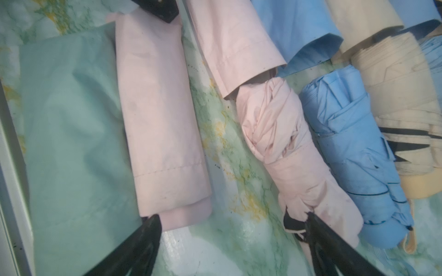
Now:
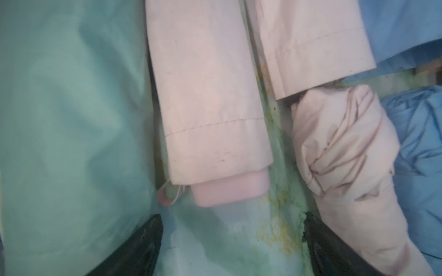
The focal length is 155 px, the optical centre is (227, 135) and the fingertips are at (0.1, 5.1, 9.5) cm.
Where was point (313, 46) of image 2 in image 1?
[236, 57]
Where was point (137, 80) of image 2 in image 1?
[114, 100]
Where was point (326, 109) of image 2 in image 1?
[251, 98]
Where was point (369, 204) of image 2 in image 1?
[292, 157]
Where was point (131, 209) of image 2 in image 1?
[119, 190]
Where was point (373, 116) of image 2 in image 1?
[281, 96]
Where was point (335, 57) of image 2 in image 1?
[250, 62]
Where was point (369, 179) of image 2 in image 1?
[282, 138]
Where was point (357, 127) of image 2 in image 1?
[271, 105]
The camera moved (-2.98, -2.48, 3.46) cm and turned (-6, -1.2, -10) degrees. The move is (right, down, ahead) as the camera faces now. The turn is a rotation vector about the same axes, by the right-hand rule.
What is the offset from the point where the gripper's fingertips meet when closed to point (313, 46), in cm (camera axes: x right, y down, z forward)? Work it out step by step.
In image 1: (236, 57)
Lens distortion: small
With the camera's turn undone = (236, 57) rotated by (6, 1.2, 10) degrees = (256, 39)
Parallax in x = 256 - 313 = -57 px
Pixels from centre = 256 - 227 = 29 px
Depth = (focal length * move right - pixels from centre * move ahead) / parallax = (155 * (-2.98) - 29 * 3.46) / (-57) = (-461.9 - 100.34) / (-57) = -562.24 / (-57) = 9.9 cm
Right of the camera ≈ 5.4 cm
Down from the camera ≈ -5.3 cm
Offset = (right, down, depth) - fingertips = (5.4, -5.3, 9.9) - (0.1, 5.1, 9.5) = (5.3, -10.4, 0.4) cm
Between the fingers? no
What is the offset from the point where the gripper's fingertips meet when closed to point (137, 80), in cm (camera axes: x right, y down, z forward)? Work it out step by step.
In image 1: (114, 100)
Lens distortion: small
With the camera's turn undone = (114, 100) rotated by (6, 1.2, 10) degrees = (124, 64)
Parallax in y = 64 - 80 = -16 px
Pixels from centre = 64 - 135 = -71 px
Depth = (focal length * move down - pixels from centre * move ahead) / parallax = (155 * (-2.48) - (-71) * 3.46) / (-16) = (-384.4 - (-245.66)) / (-16) = -138.74 / (-16) = 8.7 cm
Right of the camera ≈ -5.1 cm
Down from the camera ≈ -2.9 cm
Offset = (right, down, depth) - fingertips = (-5.1, -2.9, 8.7) - (0.1, 5.1, 9.5) = (-5.2, -8.0, -0.8) cm
Between the fingers? no
